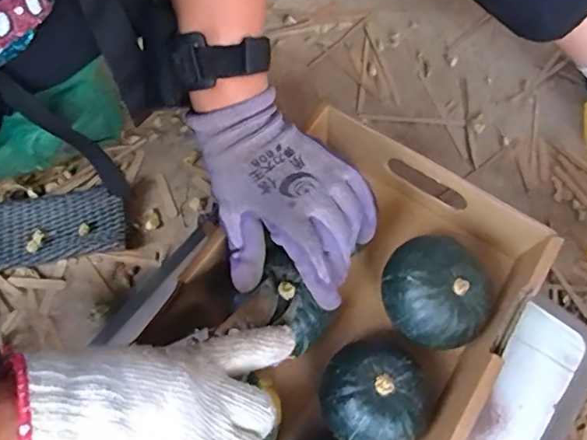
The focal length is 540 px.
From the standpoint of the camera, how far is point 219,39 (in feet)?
1.087

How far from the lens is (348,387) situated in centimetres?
37.2

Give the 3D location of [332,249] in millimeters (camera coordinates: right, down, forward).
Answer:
(27, 20, 374)

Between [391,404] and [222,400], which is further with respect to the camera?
[391,404]

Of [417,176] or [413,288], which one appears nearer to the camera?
[413,288]

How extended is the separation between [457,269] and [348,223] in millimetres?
92

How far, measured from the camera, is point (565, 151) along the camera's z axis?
61.4 centimetres

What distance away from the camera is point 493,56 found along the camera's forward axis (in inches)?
26.17

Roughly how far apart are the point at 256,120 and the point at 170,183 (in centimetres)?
27.7

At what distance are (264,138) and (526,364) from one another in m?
0.278

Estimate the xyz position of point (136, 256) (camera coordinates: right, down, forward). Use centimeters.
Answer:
(-16.4, 3.8, 56.8)

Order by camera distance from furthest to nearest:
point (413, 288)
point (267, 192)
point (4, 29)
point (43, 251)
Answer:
point (43, 251), point (413, 288), point (267, 192), point (4, 29)

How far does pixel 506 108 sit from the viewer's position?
2.103 ft

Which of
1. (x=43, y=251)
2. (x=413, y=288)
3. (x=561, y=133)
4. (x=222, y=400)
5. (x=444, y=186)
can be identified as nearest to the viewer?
(x=222, y=400)

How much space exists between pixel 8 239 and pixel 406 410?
1.387 feet

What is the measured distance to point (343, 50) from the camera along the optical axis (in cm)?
67.5

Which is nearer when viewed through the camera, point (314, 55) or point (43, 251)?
point (43, 251)

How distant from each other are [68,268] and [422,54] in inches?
19.34

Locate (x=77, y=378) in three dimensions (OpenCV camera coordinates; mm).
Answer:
(-105, 77, 266)

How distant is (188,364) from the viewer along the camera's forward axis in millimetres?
302

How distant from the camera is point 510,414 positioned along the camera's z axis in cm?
41.9

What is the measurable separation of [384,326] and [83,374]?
0.807 feet

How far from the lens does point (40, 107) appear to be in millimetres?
391
